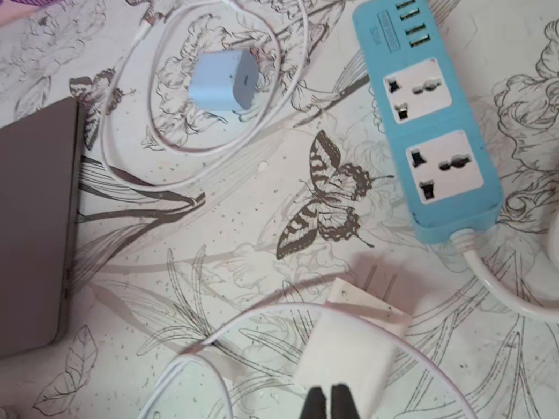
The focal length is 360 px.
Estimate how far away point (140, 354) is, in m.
0.259
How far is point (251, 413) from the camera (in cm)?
22.3
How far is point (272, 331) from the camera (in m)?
0.235
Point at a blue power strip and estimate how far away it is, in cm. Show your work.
Pixel: (447, 175)
Edge pixels: (384, 127), (466, 100)
Span in pixels = sqrt((466 - 384)^2 + (127 - 100)^2) = 86 px
True span ≈ 4.9 cm
Distance = focal length * true span / span in pixels = 360 * 4.9 / 86 = 20.5 cm
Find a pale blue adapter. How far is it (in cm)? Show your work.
Pixel: (222, 88)
Edge pixels: (191, 80), (256, 80)
Span in pixels = 256 - 191 = 65 px
True span ≈ 5.1 cm
Distance = focal length * true span / span in pixels = 360 * 5.1 / 65 = 28.2 cm
